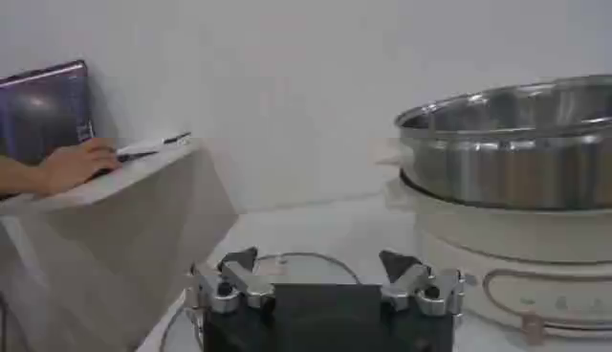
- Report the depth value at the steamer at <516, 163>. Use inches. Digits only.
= 10.1
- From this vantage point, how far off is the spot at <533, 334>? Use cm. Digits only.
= 30.3
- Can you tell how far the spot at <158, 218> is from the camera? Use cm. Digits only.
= 88.9
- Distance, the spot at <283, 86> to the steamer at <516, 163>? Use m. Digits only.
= 0.557
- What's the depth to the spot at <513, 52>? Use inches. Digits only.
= 23.8
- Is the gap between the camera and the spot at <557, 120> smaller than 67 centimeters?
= yes
